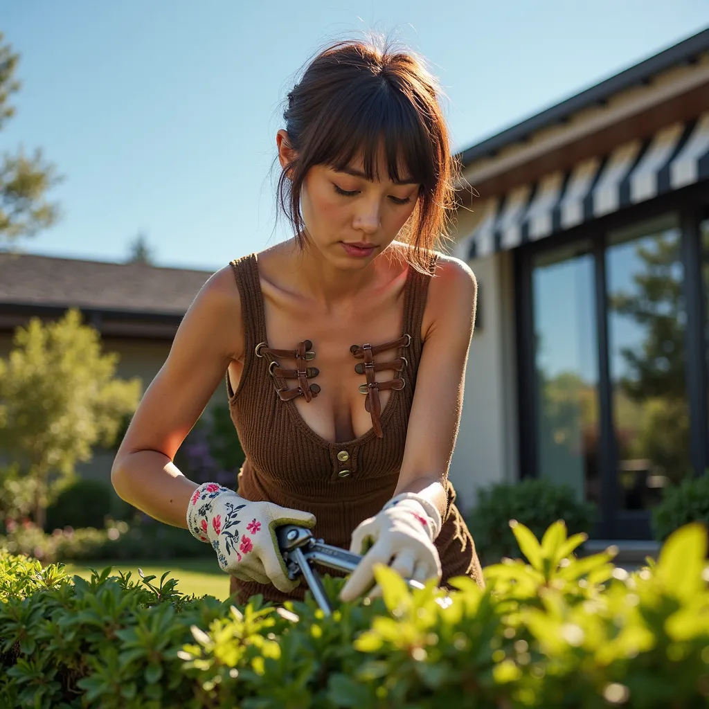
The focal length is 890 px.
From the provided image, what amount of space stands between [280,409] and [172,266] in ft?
59.8

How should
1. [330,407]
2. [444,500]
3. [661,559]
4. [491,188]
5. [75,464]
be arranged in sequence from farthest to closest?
[75,464], [491,188], [330,407], [444,500], [661,559]

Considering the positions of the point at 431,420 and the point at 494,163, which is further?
the point at 494,163

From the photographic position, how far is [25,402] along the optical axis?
428 inches

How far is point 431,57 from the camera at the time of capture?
2.28 metres

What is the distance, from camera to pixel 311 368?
2.06m

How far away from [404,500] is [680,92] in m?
5.82

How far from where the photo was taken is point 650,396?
323 inches

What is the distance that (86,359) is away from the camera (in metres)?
11.6

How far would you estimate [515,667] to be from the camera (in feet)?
2.64

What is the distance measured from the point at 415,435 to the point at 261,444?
395 millimetres

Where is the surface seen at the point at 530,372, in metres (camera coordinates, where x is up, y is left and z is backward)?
(-0.18, -1.75, -8.80)

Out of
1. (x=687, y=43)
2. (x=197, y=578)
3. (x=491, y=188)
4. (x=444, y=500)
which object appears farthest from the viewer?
(x=491, y=188)

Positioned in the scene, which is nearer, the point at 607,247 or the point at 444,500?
the point at 444,500

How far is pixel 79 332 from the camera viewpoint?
11.5 metres

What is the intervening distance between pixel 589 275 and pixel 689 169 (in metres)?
2.03

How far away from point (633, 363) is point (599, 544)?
1.69m

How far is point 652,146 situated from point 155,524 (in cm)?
785

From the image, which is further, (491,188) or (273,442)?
(491,188)

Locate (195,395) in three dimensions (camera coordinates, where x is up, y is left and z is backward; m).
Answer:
(-0.09, 0.36, -2.03)

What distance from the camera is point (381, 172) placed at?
5.97ft

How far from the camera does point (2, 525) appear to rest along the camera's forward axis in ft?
34.4

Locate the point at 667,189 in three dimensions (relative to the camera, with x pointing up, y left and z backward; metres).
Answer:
(1.19, -2.26, -6.41)
